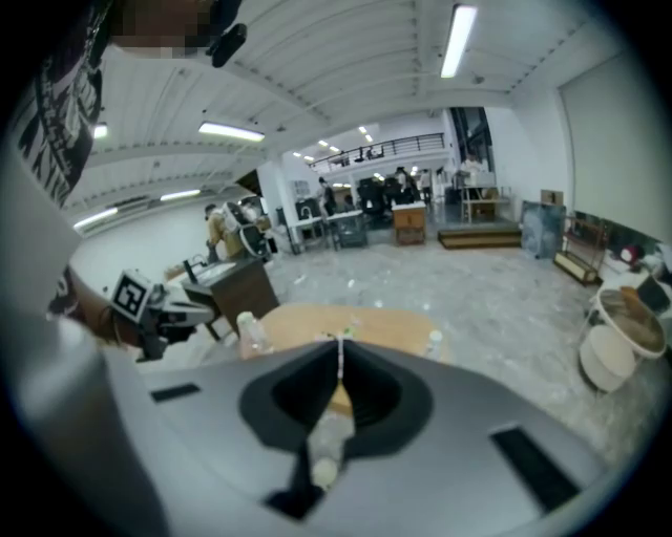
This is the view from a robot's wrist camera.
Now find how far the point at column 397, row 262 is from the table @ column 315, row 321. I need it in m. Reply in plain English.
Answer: The table @ column 315, row 321 and the point at column 397, row 262 are 1.88m apart.
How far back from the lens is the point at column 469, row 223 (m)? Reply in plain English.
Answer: The point at column 469, row 223 has a depth from the camera of 2.69m.
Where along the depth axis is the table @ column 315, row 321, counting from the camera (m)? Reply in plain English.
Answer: The range from the camera to the table @ column 315, row 321 is 0.83m.
